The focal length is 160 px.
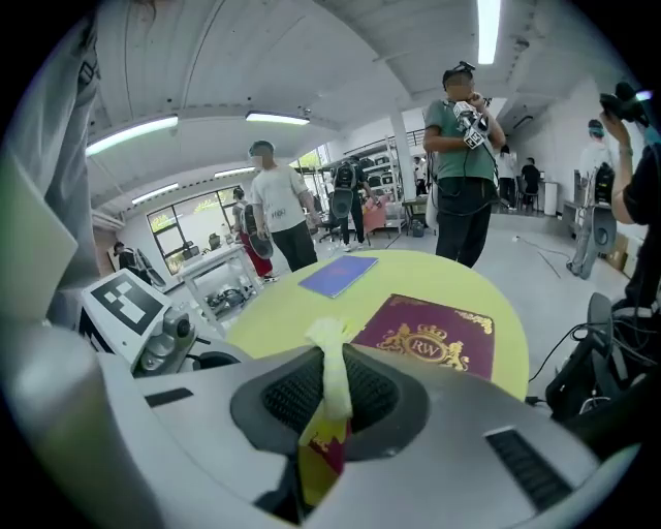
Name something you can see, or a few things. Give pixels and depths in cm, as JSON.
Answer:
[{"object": "person", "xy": [461, 177], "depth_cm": 69.0}, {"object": "book", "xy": [433, 336], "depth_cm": 15.5}, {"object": "cloth", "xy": [334, 377], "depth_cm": 8.7}]

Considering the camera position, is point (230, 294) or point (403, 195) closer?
point (230, 294)

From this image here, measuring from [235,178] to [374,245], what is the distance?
19.214 feet

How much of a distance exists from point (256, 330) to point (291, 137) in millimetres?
4749

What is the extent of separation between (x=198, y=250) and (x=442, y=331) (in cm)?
575.4

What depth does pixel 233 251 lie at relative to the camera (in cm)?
128.9

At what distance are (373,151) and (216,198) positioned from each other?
5658 mm

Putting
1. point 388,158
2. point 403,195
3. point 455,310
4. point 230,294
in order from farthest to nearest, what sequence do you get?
point 403,195 > point 388,158 > point 230,294 > point 455,310

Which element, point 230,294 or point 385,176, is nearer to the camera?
point 230,294

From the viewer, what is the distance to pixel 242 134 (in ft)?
8.137

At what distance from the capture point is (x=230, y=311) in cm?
189.3

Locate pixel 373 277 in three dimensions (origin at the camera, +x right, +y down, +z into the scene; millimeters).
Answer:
(105, 25, 391)

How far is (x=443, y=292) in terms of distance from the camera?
0.900 feet

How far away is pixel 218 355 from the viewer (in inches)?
5.06

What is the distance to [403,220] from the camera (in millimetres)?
3320

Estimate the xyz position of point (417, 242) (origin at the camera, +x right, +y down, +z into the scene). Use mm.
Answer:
(1504, -448, 2535)

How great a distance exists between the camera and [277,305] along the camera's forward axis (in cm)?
37.4

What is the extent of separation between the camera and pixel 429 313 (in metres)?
0.186
